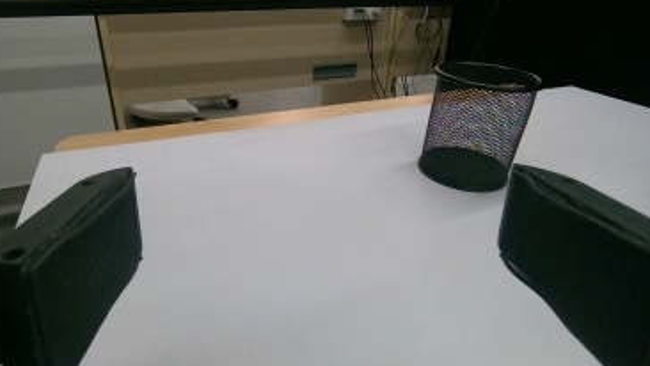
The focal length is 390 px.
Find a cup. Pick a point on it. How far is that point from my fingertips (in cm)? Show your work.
Where the fingertips would meet: at (312, 183), depth ≈ 11.4 cm
Cup: at (476, 127), depth ≈ 32.6 cm
Ahead = object depth − fingertip depth = 32.6 − 11.4 = 21.2 cm
Right of the fingertips ≈ 15.8 cm
Down from the fingertips ≈ -3.4 cm
Straight-line distance = √(ahead² + right² + down²) = √(21.2² + 15.8² + (-3.4)²) = 26.7 cm
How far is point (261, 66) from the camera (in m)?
1.533
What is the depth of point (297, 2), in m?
1.141
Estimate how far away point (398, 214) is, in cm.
31.2
